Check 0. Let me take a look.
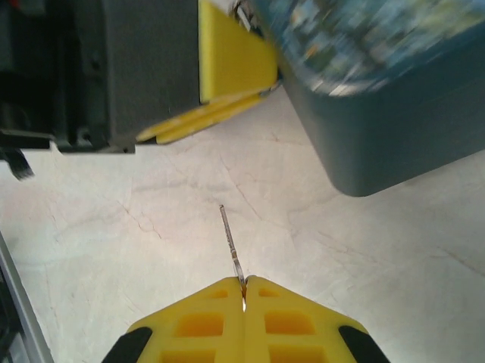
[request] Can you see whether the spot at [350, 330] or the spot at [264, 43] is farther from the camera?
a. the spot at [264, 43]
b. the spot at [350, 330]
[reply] a. the spot at [264, 43]
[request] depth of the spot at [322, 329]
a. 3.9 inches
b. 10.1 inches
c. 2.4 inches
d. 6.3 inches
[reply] c. 2.4 inches
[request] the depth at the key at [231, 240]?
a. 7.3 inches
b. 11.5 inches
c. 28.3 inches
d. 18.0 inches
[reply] a. 7.3 inches
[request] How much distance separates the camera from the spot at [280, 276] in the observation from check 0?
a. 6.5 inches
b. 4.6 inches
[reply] a. 6.5 inches
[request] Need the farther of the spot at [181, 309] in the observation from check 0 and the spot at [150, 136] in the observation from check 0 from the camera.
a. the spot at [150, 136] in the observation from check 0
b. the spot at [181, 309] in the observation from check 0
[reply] a. the spot at [150, 136] in the observation from check 0
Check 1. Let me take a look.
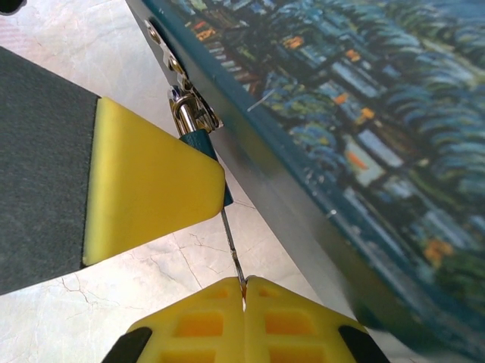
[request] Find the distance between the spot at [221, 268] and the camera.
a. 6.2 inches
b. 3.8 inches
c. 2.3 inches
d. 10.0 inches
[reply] a. 6.2 inches
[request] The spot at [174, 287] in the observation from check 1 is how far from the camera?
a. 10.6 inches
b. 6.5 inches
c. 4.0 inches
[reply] b. 6.5 inches
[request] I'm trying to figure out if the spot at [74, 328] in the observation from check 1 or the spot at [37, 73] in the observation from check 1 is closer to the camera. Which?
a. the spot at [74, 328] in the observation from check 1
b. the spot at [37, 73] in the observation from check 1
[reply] b. the spot at [37, 73] in the observation from check 1
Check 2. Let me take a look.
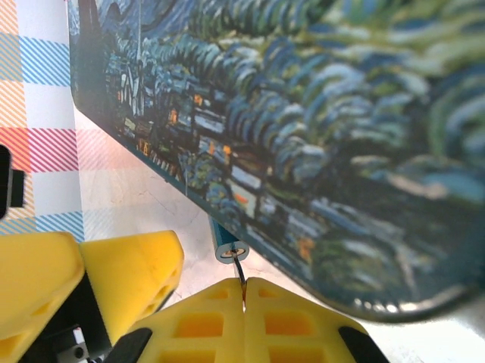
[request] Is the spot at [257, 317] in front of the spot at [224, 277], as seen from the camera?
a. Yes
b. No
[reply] a. Yes
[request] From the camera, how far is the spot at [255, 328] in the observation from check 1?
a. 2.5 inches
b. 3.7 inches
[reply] a. 2.5 inches
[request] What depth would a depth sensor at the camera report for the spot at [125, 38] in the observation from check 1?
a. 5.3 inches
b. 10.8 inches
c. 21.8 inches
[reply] b. 10.8 inches
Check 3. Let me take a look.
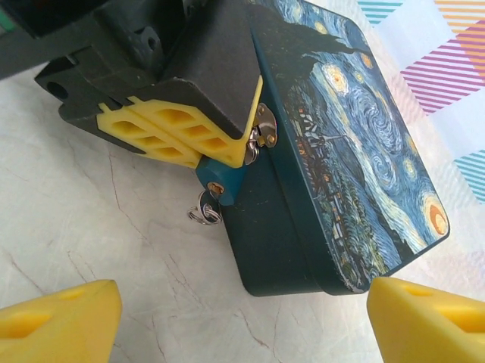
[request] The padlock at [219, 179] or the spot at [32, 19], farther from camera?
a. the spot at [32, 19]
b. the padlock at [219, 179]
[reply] b. the padlock at [219, 179]
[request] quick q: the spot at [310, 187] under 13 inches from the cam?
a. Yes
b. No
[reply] a. Yes
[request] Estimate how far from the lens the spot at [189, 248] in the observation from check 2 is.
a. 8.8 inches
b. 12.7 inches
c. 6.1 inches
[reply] a. 8.8 inches
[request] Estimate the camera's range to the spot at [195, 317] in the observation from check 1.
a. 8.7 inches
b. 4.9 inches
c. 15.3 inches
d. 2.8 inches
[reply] d. 2.8 inches
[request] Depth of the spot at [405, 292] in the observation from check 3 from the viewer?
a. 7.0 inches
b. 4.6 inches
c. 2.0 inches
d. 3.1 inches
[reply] d. 3.1 inches
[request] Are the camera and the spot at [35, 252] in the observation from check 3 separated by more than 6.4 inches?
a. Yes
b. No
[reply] b. No
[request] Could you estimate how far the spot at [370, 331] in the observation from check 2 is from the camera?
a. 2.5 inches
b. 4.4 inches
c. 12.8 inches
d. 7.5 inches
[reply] b. 4.4 inches
